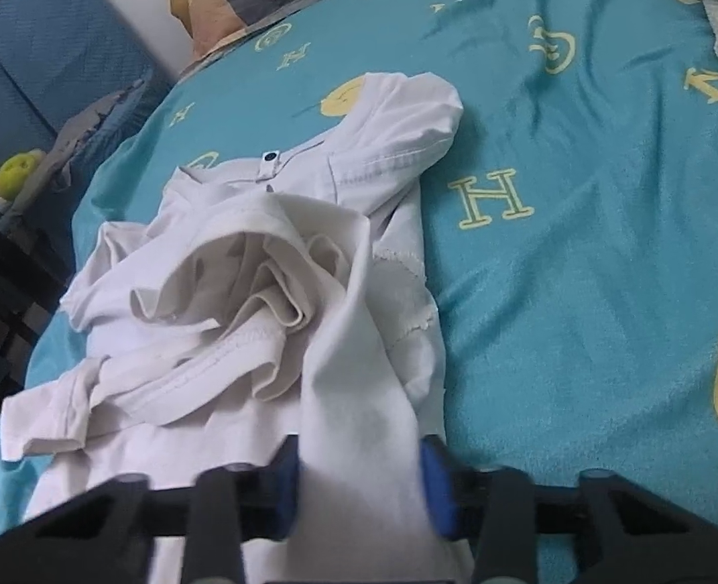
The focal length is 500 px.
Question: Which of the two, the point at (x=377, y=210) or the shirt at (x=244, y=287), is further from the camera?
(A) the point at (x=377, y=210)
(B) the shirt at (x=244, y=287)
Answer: (A) the point at (x=377, y=210)

